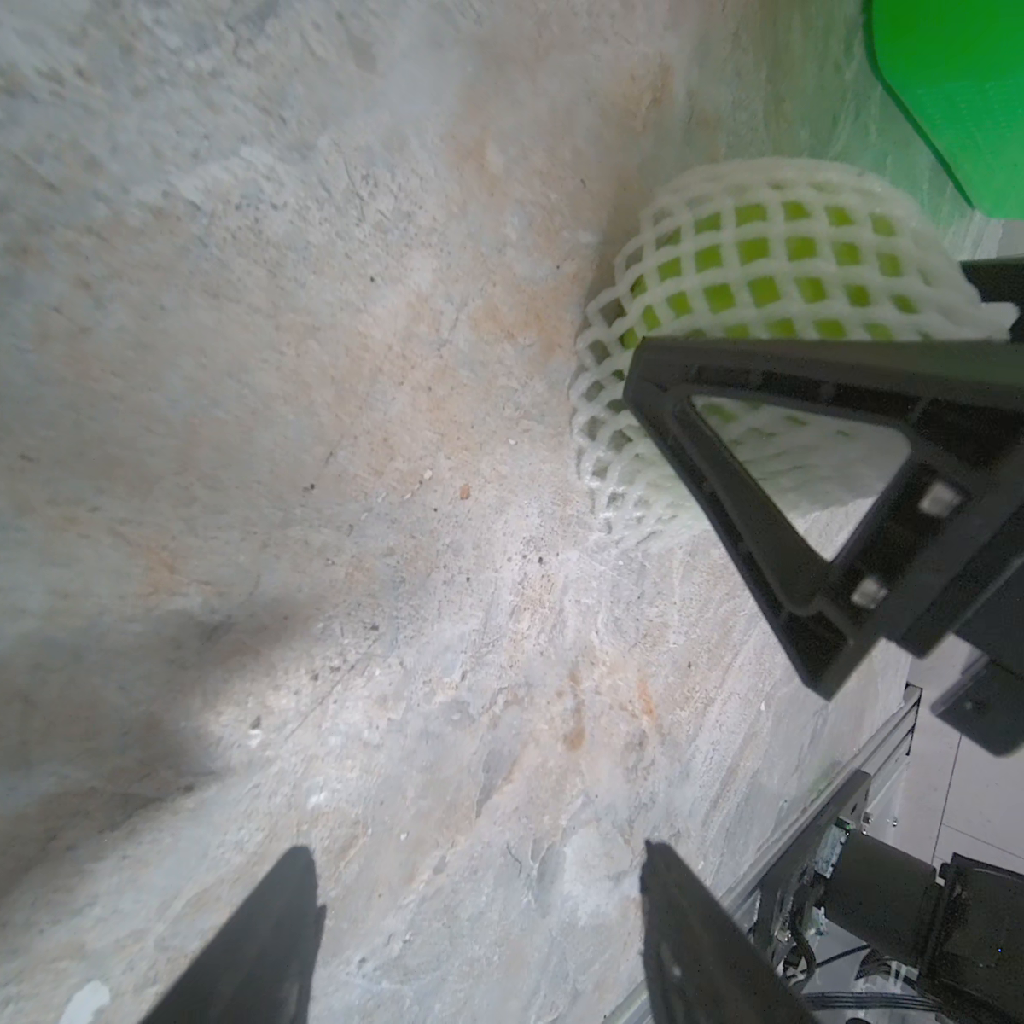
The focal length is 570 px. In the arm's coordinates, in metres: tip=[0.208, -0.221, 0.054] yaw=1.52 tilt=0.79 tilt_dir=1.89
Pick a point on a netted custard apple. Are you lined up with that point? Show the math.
Netted custard apple: at (752, 256)
Where the gripper would land if it went straight down: (353, 754)
Offset right in the picture ≈ 0.089 m
Offset up in the picture ≈ 0.102 m
Picture right, in the arm's axes = (cos(yaw), sin(yaw)) = (cos(1.52), sin(1.52)) = (0.051, 0.999)
Picture up, in the arm's axes = (-sin(yaw), cos(yaw)) = (-0.999, 0.051)
Move = offset right · picture right + offset up · picture up = 0.089 · (0.051, 0.999) + 0.102 · (-0.999, 0.051) = (-0.097, 0.094) m
Goal = tip + move = (0.208, -0.221) + (-0.097, 0.094) = (0.111, -0.127) m
Length of the move = √((-0.097)² + 0.094²) = 0.135 m
Lined up (within 0.02 m)? 0.135 ≥ 0.02, so no
